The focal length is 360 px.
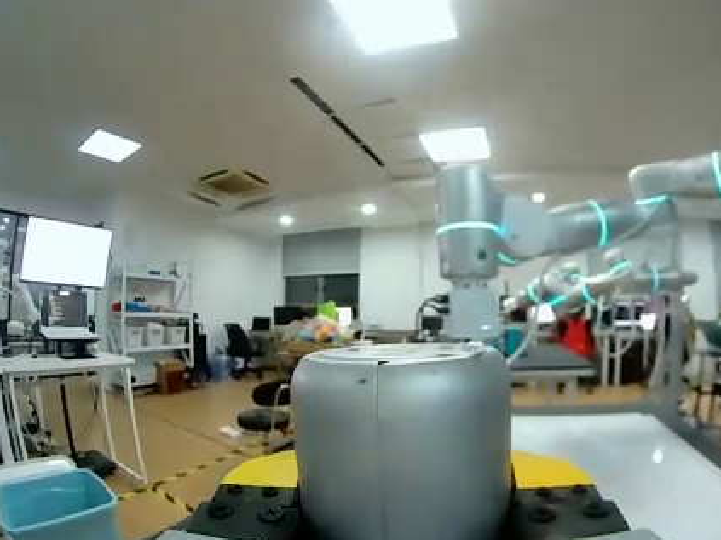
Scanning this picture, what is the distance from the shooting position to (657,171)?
565 mm

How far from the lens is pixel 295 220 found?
18.181ft

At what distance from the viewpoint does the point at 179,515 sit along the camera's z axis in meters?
1.32

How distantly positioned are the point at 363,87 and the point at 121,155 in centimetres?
264.2

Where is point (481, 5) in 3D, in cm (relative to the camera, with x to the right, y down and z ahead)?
(60.1, -151.2, 154.8)

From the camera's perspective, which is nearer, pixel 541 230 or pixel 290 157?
pixel 541 230

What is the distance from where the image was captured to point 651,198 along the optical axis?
1.898ft

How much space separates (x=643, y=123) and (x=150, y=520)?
4397 mm

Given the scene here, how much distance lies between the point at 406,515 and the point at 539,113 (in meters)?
3.17

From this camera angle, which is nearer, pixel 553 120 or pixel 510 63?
pixel 510 63

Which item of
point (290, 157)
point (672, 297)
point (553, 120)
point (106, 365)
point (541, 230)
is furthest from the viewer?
point (290, 157)

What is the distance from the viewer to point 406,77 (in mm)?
2318

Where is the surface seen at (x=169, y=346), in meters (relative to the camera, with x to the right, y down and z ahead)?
(-2.490, 0.918, 4.120)

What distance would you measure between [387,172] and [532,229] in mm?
3626

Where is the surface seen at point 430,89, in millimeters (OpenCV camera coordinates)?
(476, -1366, 2434)

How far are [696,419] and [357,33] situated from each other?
308.3cm

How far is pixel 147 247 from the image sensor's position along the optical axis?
433.1 cm

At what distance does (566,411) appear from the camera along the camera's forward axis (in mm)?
640

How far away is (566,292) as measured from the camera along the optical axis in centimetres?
156.3

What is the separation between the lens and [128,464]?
70.11 inches

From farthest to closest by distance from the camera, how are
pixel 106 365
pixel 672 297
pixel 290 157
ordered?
pixel 290 157
pixel 672 297
pixel 106 365

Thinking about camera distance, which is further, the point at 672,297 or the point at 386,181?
the point at 386,181

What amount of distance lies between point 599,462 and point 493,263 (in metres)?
0.34
